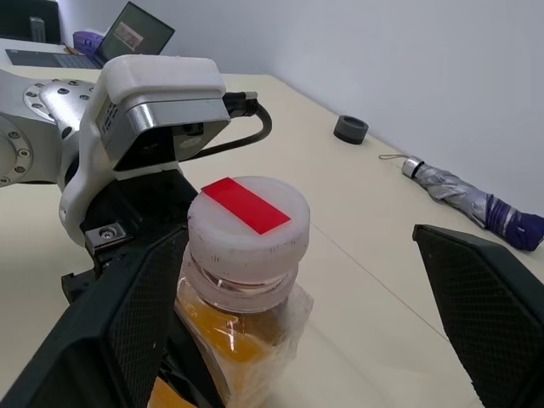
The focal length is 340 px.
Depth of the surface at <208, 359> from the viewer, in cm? roughly 12 cm
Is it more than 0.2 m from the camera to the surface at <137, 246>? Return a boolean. false
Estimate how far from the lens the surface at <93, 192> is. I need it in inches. roughly 6 in
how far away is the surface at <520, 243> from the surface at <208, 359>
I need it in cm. roughly 55 cm
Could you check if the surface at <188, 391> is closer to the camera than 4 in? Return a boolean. false
